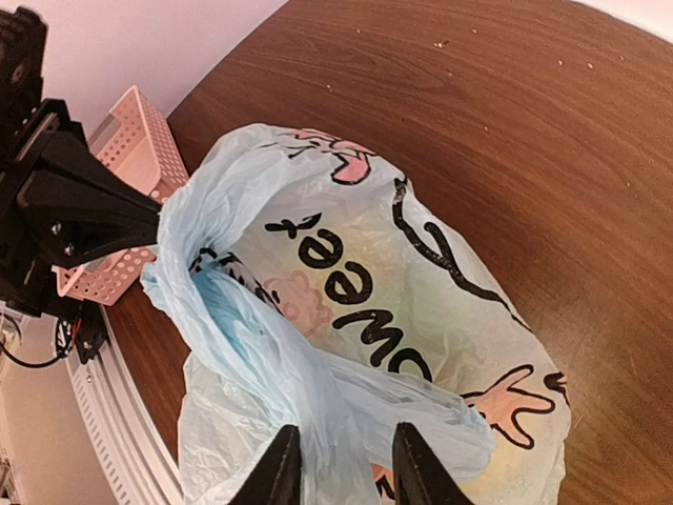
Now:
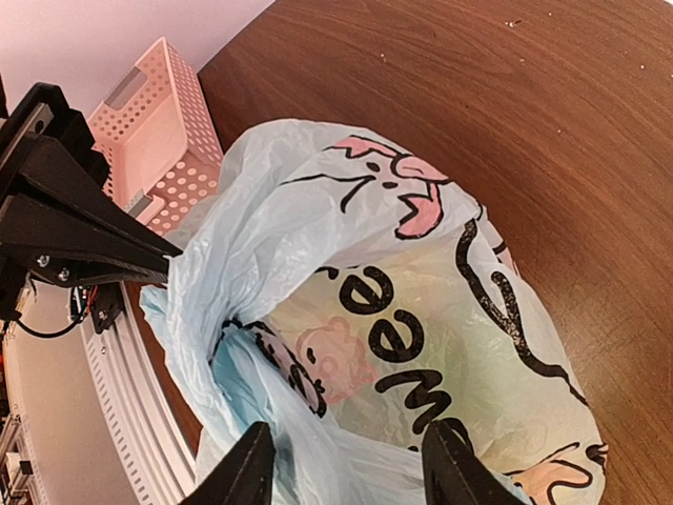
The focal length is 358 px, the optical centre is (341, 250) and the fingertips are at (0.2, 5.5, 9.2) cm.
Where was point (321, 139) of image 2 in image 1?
[276, 130]
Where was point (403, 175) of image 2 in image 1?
[338, 147]
